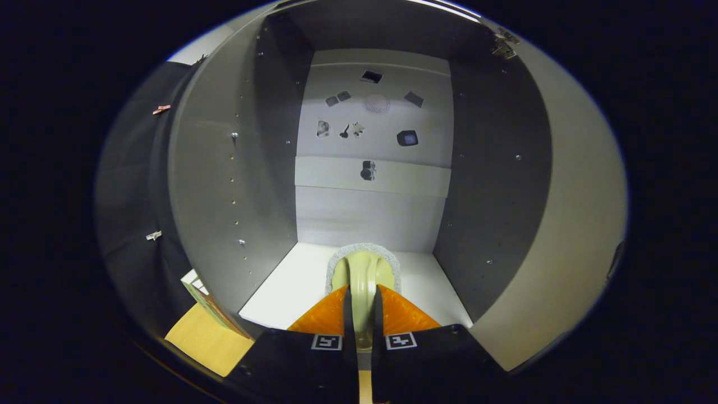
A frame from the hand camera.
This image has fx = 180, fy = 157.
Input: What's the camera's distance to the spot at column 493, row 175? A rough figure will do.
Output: Looks like 22cm.
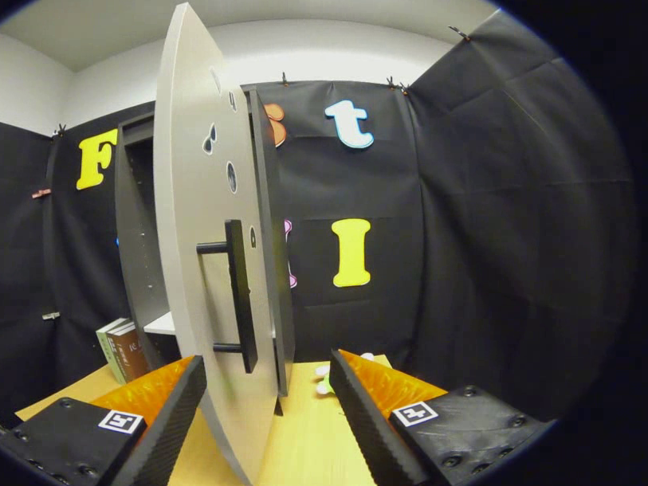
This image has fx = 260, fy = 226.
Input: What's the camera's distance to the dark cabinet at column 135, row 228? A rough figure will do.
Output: Looks like 54cm.
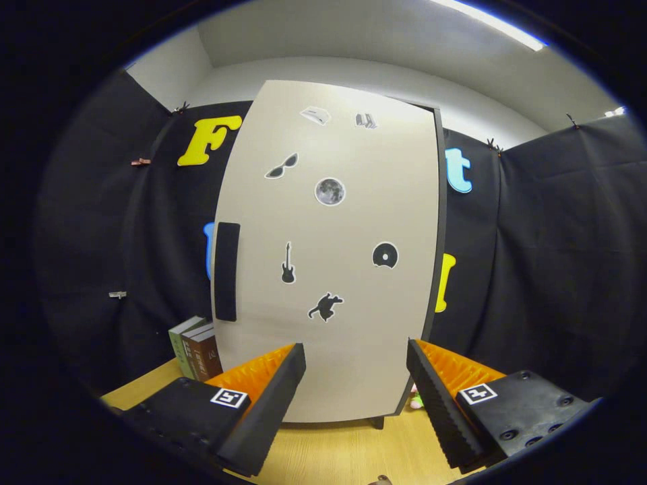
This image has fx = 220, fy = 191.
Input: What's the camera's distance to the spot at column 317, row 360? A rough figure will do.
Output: Looks like 29cm.
